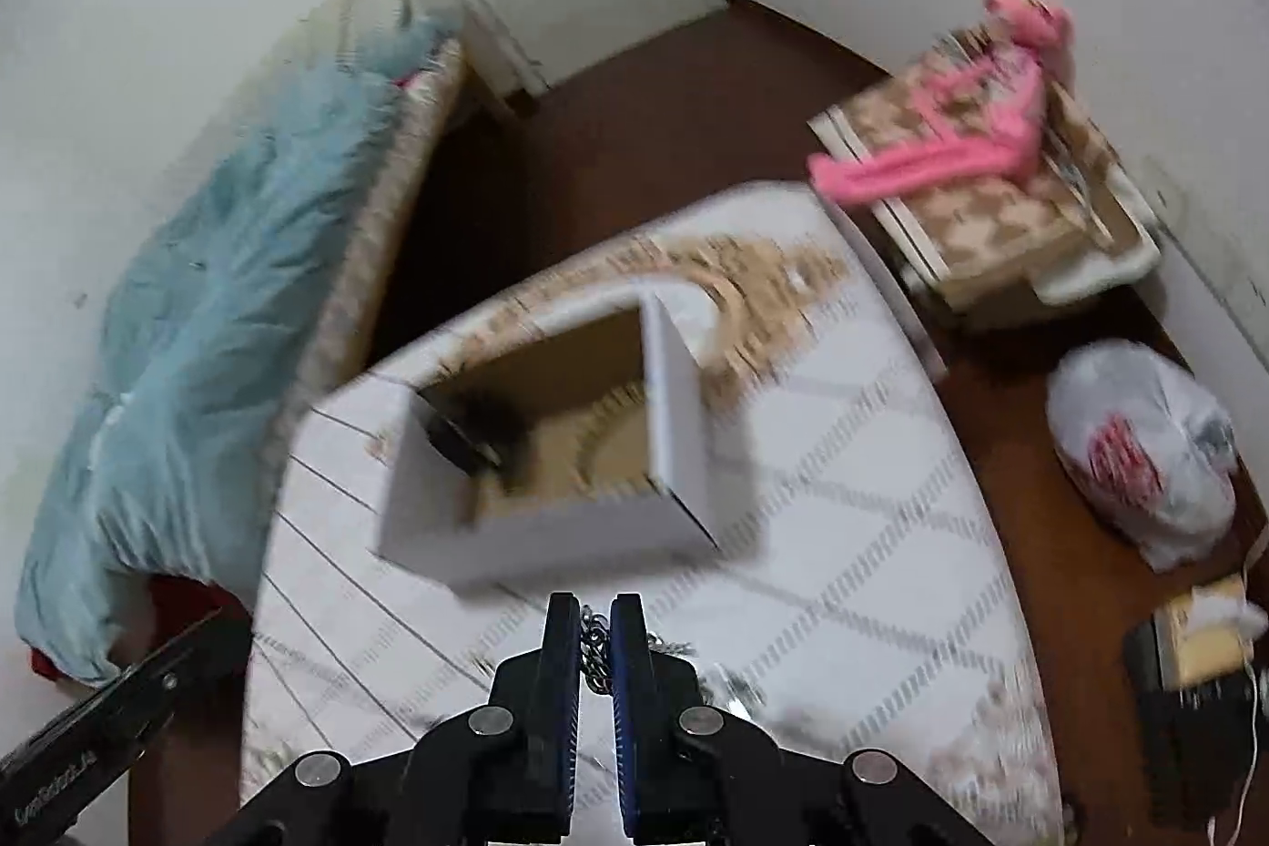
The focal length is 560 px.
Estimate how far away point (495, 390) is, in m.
0.36
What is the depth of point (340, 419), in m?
0.54
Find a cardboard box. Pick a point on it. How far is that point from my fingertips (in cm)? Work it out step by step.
Where the fingertips would meet: pixel (597, 621), depth ≈ 12.9 cm
Cardboard box: pixel (579, 387), depth ≈ 35.2 cm
Ahead = object depth − fingertip depth = 35.2 − 12.9 = 22.3 cm
Right of the fingertips ≈ -1.0 cm
Down from the fingertips ≈ -8.6 cm
Straight-line distance = √(ahead² + right² + down²) = √(22.3² + (-1.0)² + (-8.6)²) = 23.9 cm
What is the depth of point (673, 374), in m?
0.27
